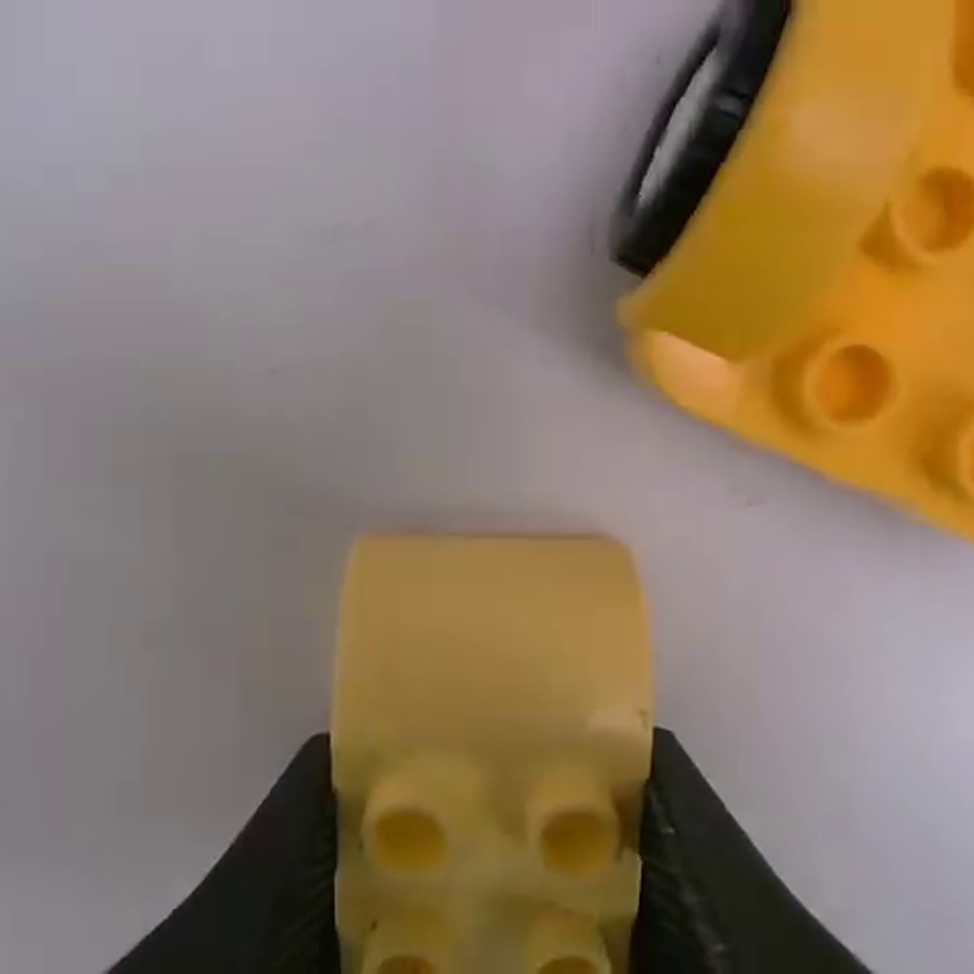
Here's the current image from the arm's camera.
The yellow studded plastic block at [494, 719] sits 0.022 m from the gripper's fingertips.
